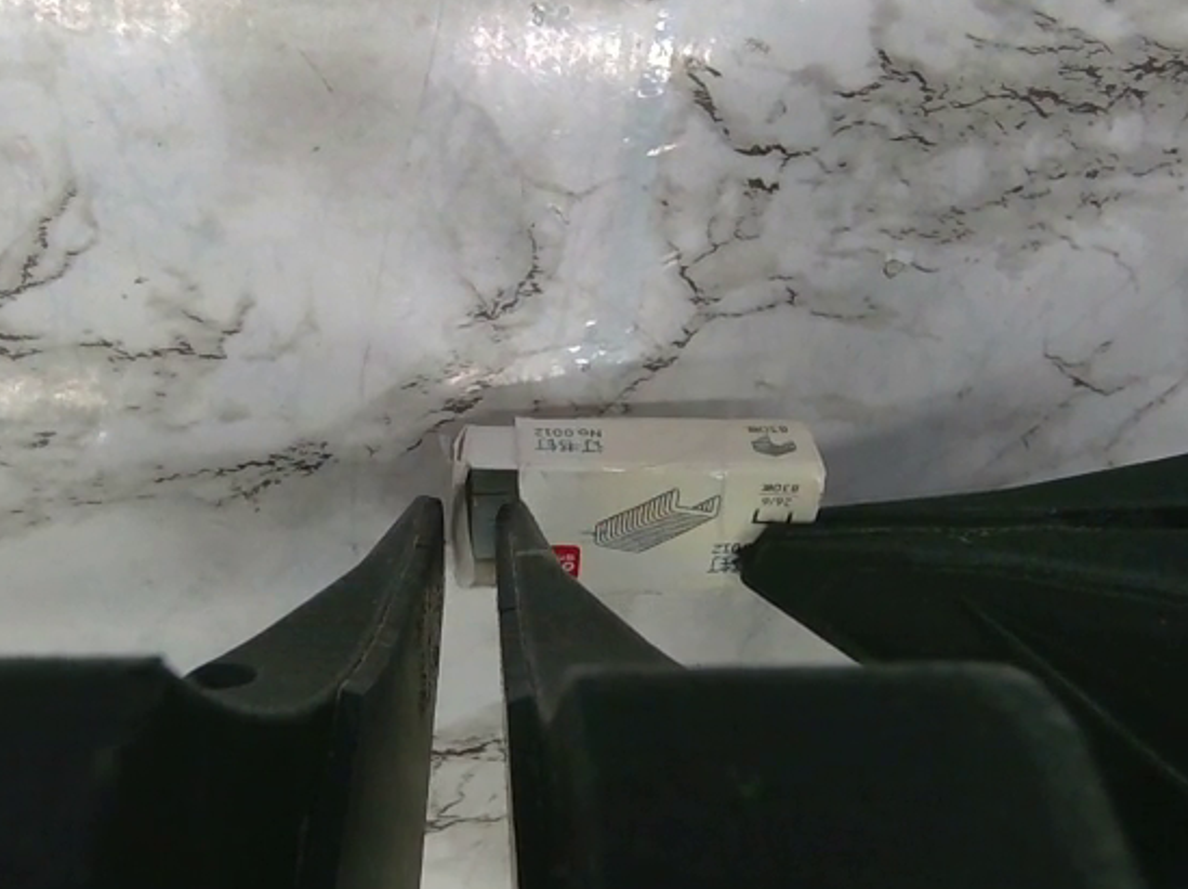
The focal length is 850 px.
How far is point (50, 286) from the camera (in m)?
0.137
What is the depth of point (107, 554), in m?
0.154
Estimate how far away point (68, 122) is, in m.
0.130
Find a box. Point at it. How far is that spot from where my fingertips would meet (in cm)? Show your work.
Where the fingertips would meet: pixel (469, 519), depth ≈ 14.9 cm
Box: pixel (645, 505), depth ≈ 15.3 cm
Forward = object depth - fingertip depth = 15.3 - 14.9 = 0.4 cm
Right of the fingertips ≈ 3.2 cm
Down from the fingertips ≈ -0.2 cm
Total distance = √(forward² + right² + down²) = √(0.4² + 3.2² + (-0.2)²) = 3.2 cm
